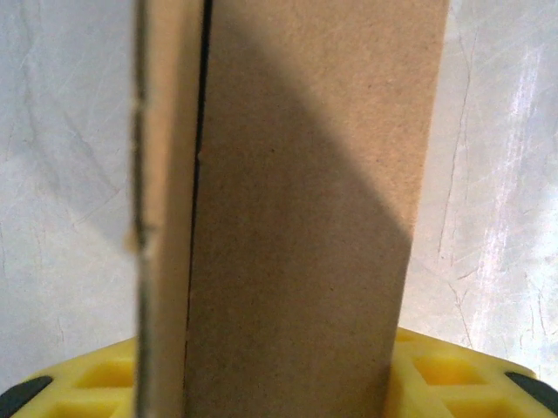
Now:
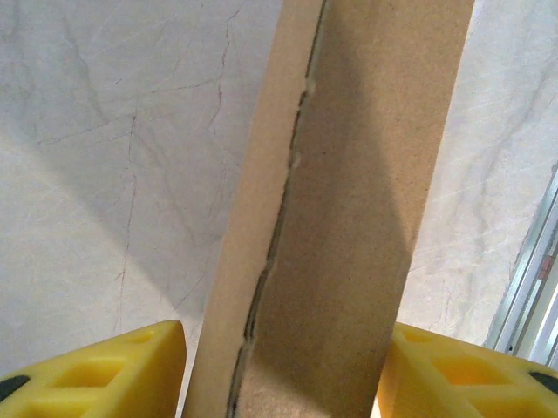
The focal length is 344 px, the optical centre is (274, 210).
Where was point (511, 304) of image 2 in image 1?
out of view
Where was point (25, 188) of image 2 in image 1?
[73, 265]
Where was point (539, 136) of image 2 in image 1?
out of view
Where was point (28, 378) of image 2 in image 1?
on the gripper
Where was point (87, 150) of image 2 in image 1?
[109, 220]
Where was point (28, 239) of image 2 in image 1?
[85, 308]
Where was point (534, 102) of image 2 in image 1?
out of view
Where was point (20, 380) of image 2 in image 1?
on the gripper
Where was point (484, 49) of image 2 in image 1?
out of view
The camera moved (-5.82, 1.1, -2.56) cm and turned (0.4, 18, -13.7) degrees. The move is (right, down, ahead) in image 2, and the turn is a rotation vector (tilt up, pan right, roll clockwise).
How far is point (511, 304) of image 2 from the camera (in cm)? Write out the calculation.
Match in image 1: out of view, so can't triangulate
Depth by eye ≈ 24.5 cm
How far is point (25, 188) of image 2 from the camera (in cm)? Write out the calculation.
Match in image 1: (73, 265)
Lens distortion: small
With the camera's turn undone = (73, 265) rotated by (-0.4, -18, 13.7) degrees = (-123, 205)
Disparity in x = -123 - 25 = -148 px
Pixels from centre = -123 - 274 = -397 px
Depth = (focal length * move right - pixels from centre * move ahead) / disparity = (344 * (-5.82) - (-397) * (-2.56)) / (-148) = (-2002.08 - 1016.32) / (-148) = -3018.4 / (-148) = 20.4 cm
